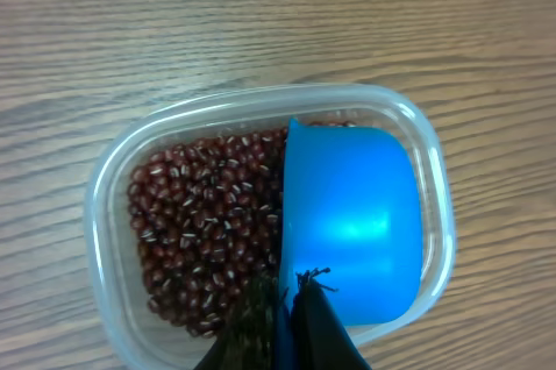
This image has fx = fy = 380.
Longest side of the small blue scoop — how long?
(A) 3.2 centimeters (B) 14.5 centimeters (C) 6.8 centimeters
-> (C) 6.8 centimeters
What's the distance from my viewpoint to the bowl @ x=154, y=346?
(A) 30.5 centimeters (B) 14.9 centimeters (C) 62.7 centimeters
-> (B) 14.9 centimeters
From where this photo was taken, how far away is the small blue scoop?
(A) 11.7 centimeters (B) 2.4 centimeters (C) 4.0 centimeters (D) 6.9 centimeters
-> (A) 11.7 centimeters
